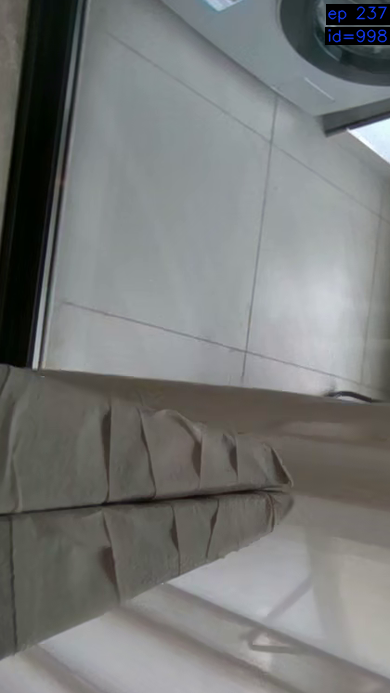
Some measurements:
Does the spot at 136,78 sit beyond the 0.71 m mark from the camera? Yes
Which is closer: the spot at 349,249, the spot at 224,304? Pretty sure it's the spot at 224,304.
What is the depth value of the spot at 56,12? It's about 1.25 m away.
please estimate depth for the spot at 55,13 It's roughly 1.25 m from the lens.
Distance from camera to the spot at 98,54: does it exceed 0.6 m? Yes
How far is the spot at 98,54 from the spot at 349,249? That's roughly 0.93 m.
